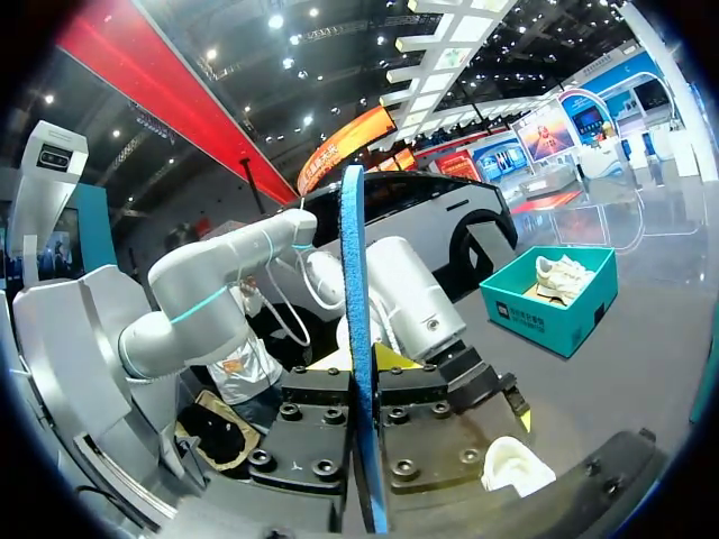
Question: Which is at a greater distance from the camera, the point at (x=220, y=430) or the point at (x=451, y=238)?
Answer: The point at (x=451, y=238)

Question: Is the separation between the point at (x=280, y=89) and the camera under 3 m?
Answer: Nope

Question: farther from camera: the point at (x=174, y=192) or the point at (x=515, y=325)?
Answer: The point at (x=174, y=192)

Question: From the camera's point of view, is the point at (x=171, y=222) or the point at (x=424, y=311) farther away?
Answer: The point at (x=171, y=222)

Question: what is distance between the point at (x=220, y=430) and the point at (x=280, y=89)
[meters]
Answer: 6.29 m

